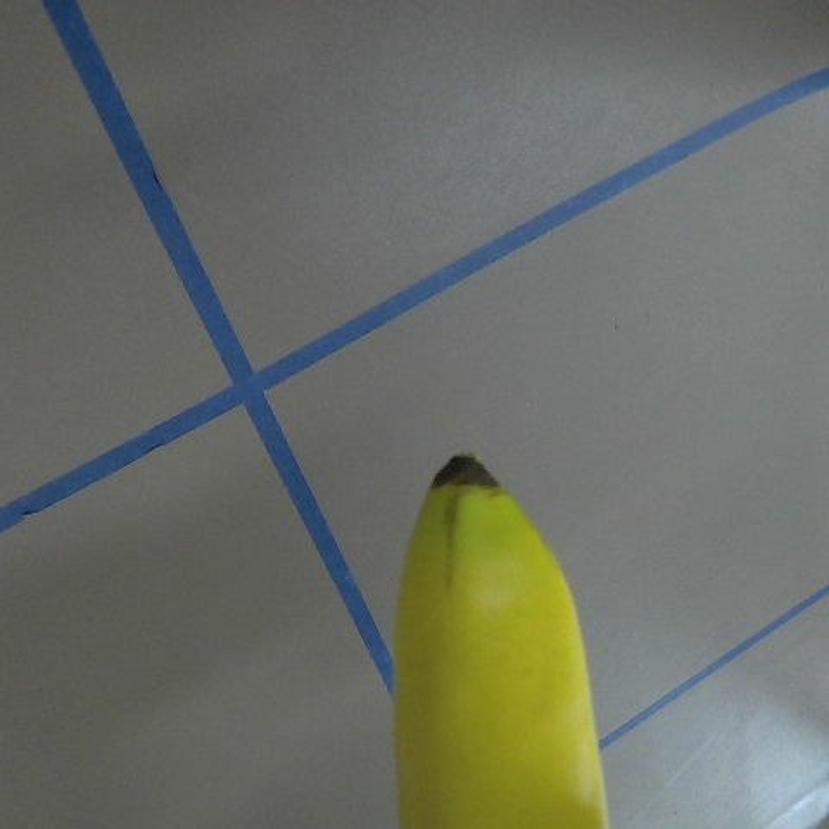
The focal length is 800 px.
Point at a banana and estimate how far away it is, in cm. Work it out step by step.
Location: (494, 733)
Endpoints: (395, 649), (580, 640)
Span in the image = √((580 - 395)² + (649 - 640)²) = 185 px
Actual span ≈ 3.4 cm
Depth = focal length × actual span / span in the image = 800 × 3.4 / 185 = 14.7 cm
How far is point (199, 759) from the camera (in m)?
0.42
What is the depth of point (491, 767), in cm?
13.5
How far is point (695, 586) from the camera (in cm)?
54.4
